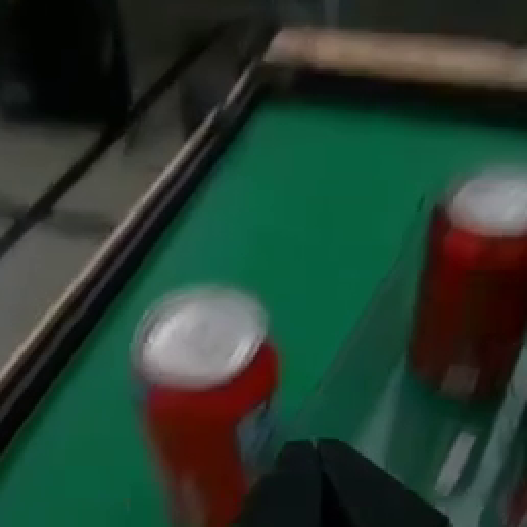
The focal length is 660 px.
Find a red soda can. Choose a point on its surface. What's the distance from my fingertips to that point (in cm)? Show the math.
Where the fingertips would meet: pixel (307, 473), depth ≈ 11.0 cm
Red soda can: pixel (203, 350), depth ≈ 27.5 cm
Ahead = object depth - fingertip depth = 27.5 - 11.0 = 16.5 cm
Right of the fingertips ≈ -2.8 cm
Down from the fingertips ≈ -2.2 cm
Distance = √(ahead² + right² + down²) = √(16.5² + (-2.8)² + (-2.2)²) = 16.9 cm
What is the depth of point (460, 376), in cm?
37.6
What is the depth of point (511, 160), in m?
0.592
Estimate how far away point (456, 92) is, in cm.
66.3
